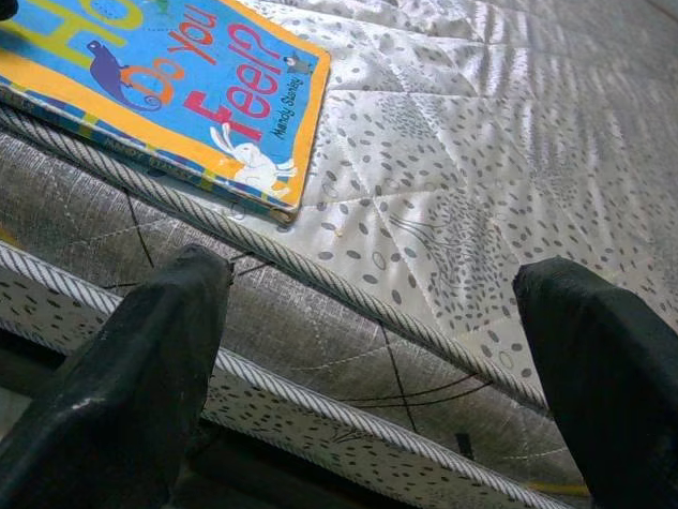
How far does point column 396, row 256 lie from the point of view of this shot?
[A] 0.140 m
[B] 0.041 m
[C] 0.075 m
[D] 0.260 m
D

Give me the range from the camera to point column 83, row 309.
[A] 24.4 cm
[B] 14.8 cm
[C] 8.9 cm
A

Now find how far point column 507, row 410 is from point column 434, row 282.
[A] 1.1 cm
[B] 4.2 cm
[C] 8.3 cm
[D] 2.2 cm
C

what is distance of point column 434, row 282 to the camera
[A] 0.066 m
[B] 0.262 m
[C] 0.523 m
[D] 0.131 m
B

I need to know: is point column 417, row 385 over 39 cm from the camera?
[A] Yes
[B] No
B

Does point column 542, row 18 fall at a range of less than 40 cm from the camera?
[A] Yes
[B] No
B

